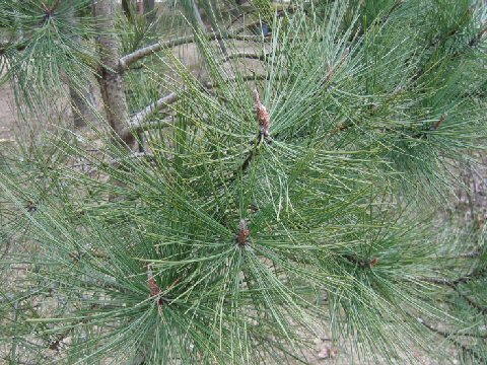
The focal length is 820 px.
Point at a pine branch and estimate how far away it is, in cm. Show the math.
Pixel: (174, 44)
Opposite edges: (119, 60), (260, 38)
Size in the image = √((260 − 119)² + (60 − 38)²) = 143 px
Real size ≈ 28.0 cm
Distance = focal length × real size / size in the image = 820 × 28.0 / 143 = 160.6 cm
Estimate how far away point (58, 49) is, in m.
1.386
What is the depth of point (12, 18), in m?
1.372
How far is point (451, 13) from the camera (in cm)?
136.1
